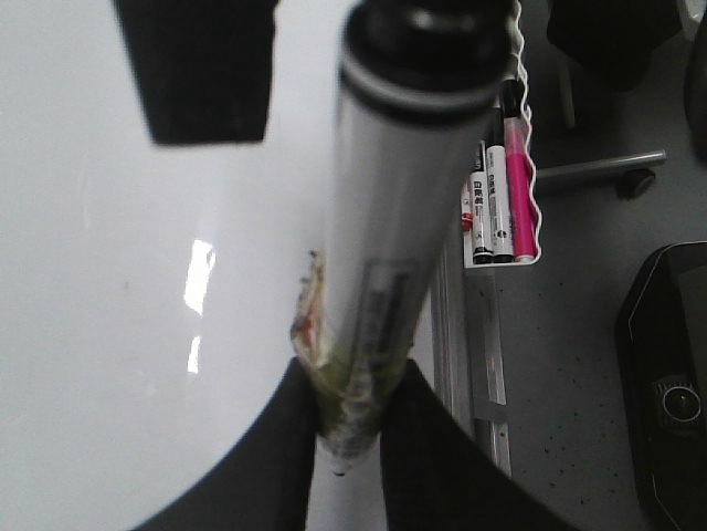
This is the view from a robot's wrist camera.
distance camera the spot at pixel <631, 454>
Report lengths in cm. 98.4
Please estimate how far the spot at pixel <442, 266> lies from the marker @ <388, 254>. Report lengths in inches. 8.7
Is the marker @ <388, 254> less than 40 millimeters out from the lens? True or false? False.
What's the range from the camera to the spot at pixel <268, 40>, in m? 0.082
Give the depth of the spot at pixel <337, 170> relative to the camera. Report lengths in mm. 68
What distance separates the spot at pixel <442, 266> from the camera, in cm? 28.8
